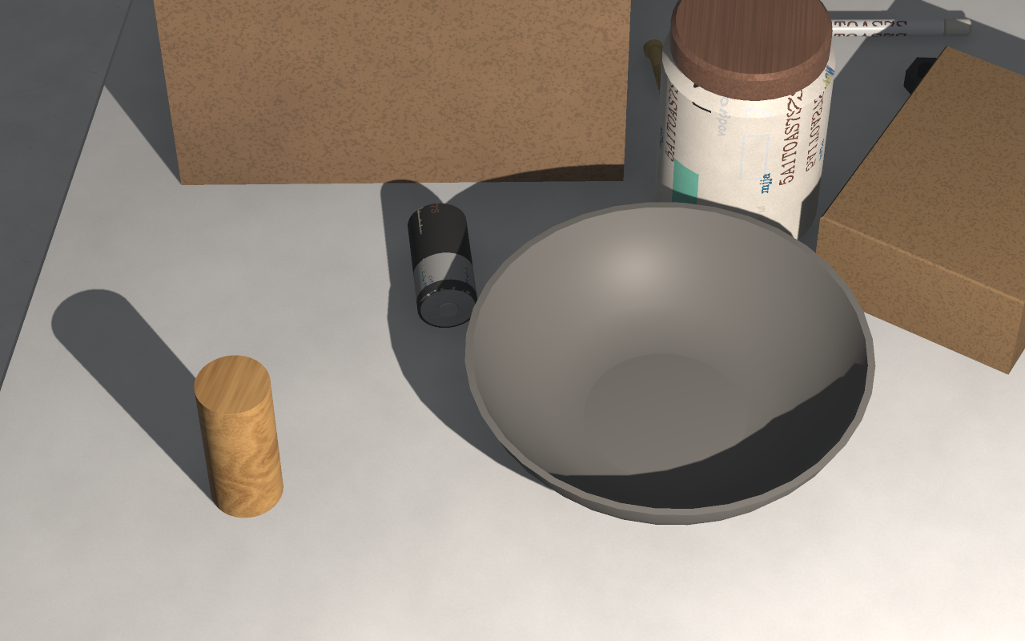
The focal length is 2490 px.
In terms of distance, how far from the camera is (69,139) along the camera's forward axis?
2.437 meters

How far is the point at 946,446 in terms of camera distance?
3.360 ft

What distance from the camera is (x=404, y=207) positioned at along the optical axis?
3.656ft

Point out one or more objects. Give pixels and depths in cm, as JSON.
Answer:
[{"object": "cylinder", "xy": [239, 435], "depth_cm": 96.2}, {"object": "bowl", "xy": [669, 361], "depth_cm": 104.9}]

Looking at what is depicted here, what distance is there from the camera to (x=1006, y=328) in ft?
3.378

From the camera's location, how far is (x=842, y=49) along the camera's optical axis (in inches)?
46.50

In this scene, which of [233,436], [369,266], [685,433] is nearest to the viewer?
[233,436]

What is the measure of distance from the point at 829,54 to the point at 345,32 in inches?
8.03

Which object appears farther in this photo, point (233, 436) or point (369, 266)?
point (369, 266)

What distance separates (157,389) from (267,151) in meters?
0.128

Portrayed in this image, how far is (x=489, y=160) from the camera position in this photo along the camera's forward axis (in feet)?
3.656

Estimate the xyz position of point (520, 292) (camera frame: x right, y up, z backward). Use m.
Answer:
(0.003, 0.012, -1.037)

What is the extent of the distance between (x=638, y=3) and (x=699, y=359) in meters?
0.229

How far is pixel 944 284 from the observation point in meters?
1.032

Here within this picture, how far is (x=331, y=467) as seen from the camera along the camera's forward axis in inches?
40.10

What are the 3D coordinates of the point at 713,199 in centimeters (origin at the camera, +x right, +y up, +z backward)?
(8.6, 5.2, -106.0)

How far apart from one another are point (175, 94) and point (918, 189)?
32.3 cm
